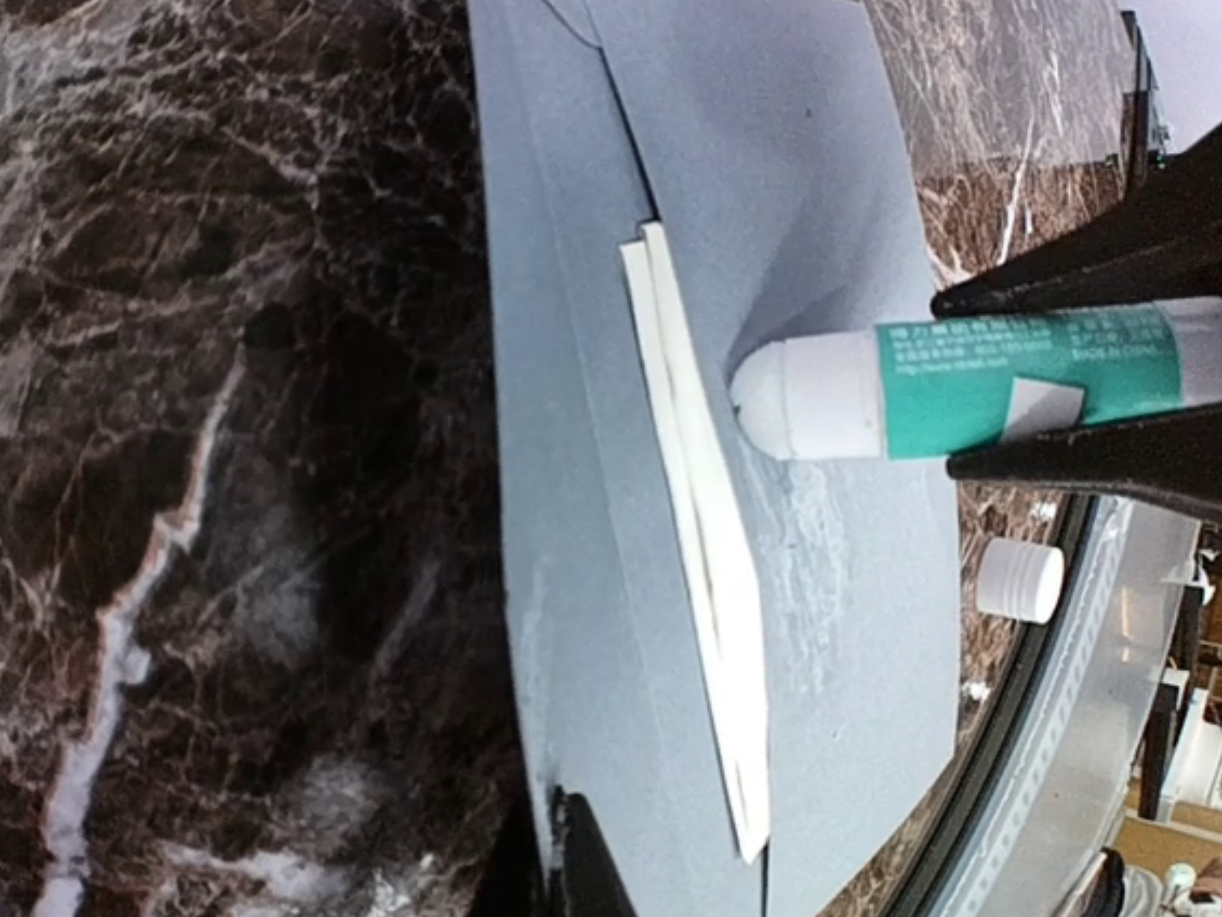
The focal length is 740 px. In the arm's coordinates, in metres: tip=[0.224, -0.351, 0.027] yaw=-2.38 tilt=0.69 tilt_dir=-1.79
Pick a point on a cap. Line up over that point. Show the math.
Cap: at (1019, 576)
Going straight down, the gripper lands at: (500, 787)
Error right in the picture ≈ 0.168 m
Error up in the picture ≈ 0.004 m
Picture right, in the arm's axes = (cos(yaw), sin(yaw)) = (cos(-2.38), sin(-2.38)) = (-0.724, -0.690)
Picture up, in the arm's axes = (-sin(yaw), cos(yaw)) = (0.690, -0.724)
Move = error right × picture right + error up × picture up = 0.168 × (-0.724, -0.690) + 0.004 × (0.690, -0.724) = (-0.119, -0.119) m
Target = tip + move = (0.224, -0.351) + (-0.119, -0.119) = (0.105, -0.470) m
Distance to move = √((-0.119)² + (-0.119)²) = 0.168 m
Lined up before the move (within 0.02 m)? 0.168 ≥ 0.02, so no
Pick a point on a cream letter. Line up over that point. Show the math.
Cream letter: at (699, 537)
Going straight down, the gripper lands at: (500, 787)
Error right in the picture ≈ 0.037 m
Error up in the picture ≈ 0.036 m
Picture right, in the arm's axes = (cos(yaw), sin(yaw)) = (cos(-2.38), sin(-2.38)) = (-0.724, -0.690)
Picture up, in the arm's axes = (-sin(yaw), cos(yaw)) = (0.690, -0.724)
Move = error right × picture right + error up × picture up = 0.037 × (-0.724, -0.690) + 0.036 × (0.690, -0.724) = (-0.002, -0.052) m
Target = tip + move = (0.224, -0.351) + (-0.002, -0.052) = (0.222, -0.403) m
Distance to move = √((-0.002)² + (-0.052)²) = 0.052 m
Lined up before the move (within 0.02 m)? 0.052 ≥ 0.02, so no
